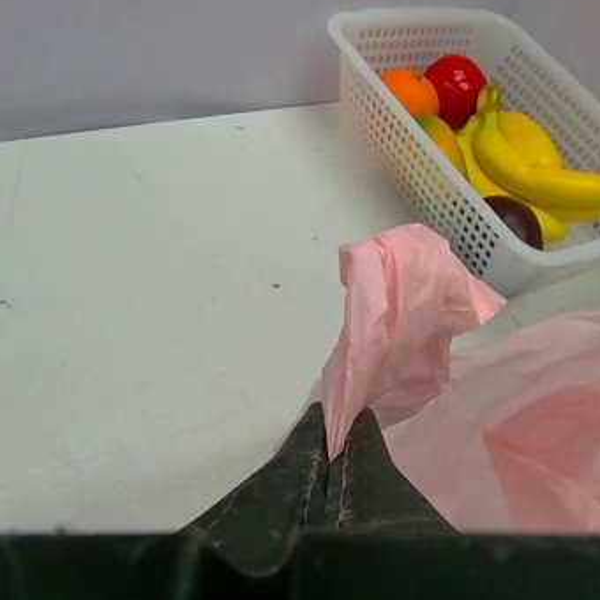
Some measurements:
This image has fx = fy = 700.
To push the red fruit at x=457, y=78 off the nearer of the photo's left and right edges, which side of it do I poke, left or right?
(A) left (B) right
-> (A) left
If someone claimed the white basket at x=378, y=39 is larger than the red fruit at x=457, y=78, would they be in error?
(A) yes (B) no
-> (B) no
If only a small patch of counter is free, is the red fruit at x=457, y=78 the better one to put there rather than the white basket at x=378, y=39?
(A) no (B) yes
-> (B) yes
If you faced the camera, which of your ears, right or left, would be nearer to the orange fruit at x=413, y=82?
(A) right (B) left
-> (B) left
